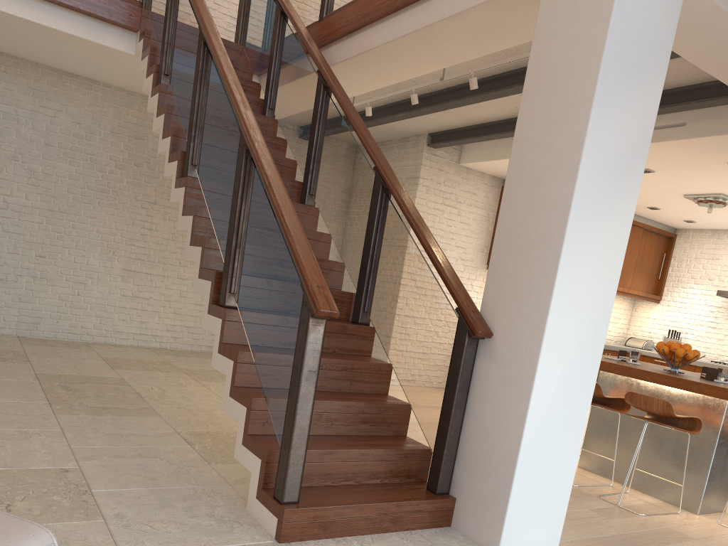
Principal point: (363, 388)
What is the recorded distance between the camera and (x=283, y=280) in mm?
2926

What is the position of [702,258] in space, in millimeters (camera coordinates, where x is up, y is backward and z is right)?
(1926, -9176, 5015)

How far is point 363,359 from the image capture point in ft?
12.4

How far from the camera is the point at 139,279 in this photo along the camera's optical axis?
7.41 metres

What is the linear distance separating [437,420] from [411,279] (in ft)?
2.76

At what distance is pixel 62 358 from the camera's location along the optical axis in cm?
604

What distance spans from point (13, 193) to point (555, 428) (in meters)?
6.24

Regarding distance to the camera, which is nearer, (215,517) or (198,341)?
(215,517)

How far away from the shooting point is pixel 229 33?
733cm

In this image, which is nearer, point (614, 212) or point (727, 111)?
point (614, 212)

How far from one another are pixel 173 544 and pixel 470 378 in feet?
5.36

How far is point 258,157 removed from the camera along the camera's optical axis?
3150 millimetres

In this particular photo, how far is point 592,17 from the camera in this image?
268cm

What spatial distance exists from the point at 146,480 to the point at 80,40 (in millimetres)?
4413

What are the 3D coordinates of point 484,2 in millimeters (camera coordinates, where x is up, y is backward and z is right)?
(2219, -3563, 693)

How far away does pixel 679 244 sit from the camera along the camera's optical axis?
373 inches

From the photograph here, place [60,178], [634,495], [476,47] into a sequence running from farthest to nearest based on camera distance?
[60,178]
[634,495]
[476,47]

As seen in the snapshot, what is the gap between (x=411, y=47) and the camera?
4.38 meters

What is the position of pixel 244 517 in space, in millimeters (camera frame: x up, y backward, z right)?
(-612, -2946, -566)

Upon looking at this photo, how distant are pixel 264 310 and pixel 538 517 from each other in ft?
5.62

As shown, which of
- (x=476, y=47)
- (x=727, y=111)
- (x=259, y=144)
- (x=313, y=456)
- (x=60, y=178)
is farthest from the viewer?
(x=60, y=178)

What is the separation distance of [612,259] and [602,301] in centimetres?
20

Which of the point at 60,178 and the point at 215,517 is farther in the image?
the point at 60,178
